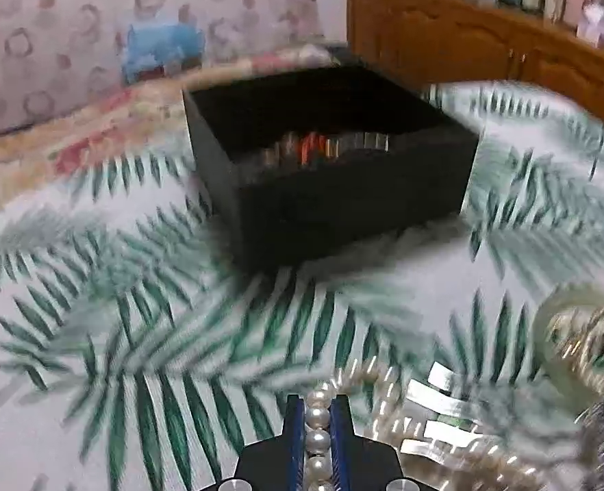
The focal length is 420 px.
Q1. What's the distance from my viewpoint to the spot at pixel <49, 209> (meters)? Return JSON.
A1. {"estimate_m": 0.260}

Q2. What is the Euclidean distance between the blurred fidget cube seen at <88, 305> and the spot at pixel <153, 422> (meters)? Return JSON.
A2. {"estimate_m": null}

